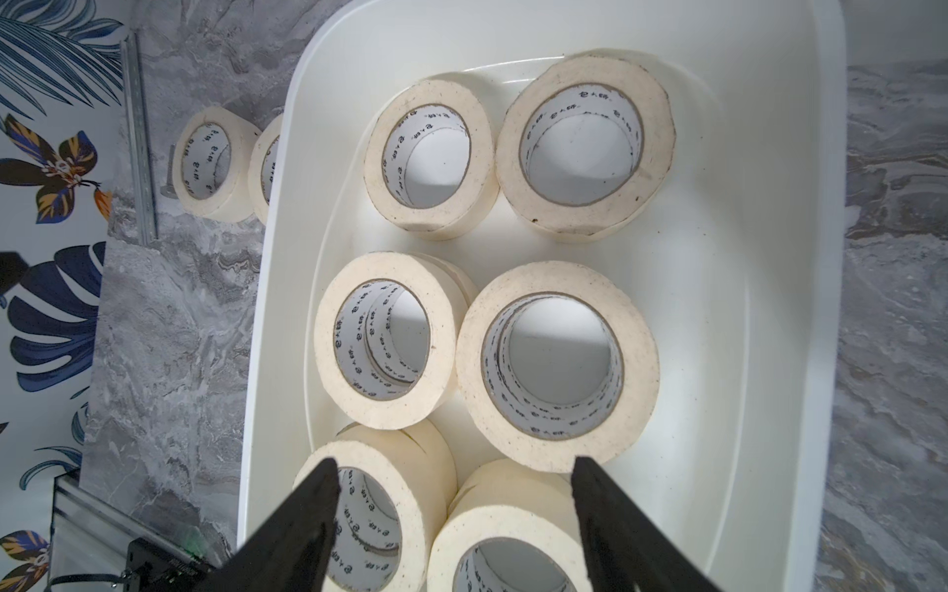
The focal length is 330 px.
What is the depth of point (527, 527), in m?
0.196
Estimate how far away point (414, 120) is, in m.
0.292
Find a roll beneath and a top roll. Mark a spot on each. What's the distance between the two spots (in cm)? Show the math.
Roll beneath: pixel (541, 432), depth ≈ 20.1 cm
Top roll: pixel (436, 105), depth ≈ 27.3 cm
Gap across the image ≈ 23.2 cm
Depth gap = 27.3 − 20.1 = 7.2 cm
Straight-line distance = √(gap across the image² + depth gap²) = √(23.2² + 7.2²) = 24.3 cm
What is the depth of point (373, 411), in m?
0.238
